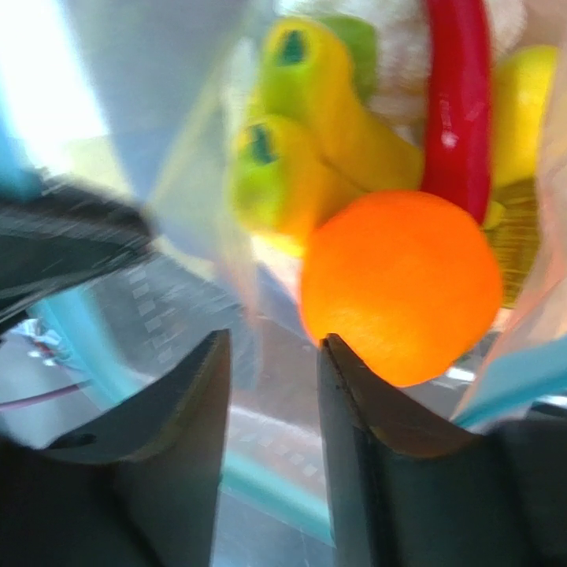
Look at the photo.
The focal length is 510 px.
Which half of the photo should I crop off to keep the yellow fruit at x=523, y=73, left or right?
Left
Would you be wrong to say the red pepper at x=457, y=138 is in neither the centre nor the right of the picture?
Yes
